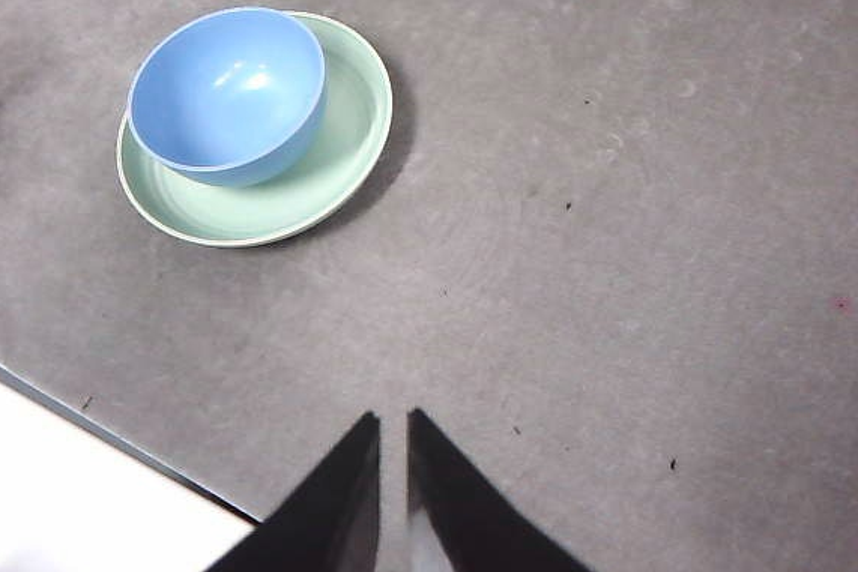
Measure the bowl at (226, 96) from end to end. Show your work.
True size ~ 13.4 cm
Opposite edges: (129, 96), (323, 96)
Apparent size = 323 - 129 = 194 px
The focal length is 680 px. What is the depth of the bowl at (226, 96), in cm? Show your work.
Distance from the camera = focal length * true size / apparent size = 680 * 13.4 / 194 = 47.0 cm
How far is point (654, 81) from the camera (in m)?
0.460
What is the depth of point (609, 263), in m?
0.410
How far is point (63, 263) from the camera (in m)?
0.477
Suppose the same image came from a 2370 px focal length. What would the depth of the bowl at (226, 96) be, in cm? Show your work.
Distance from the camera = focal length * true size / apparent size = 2370 * 13.4 / 194 = 163.7 cm
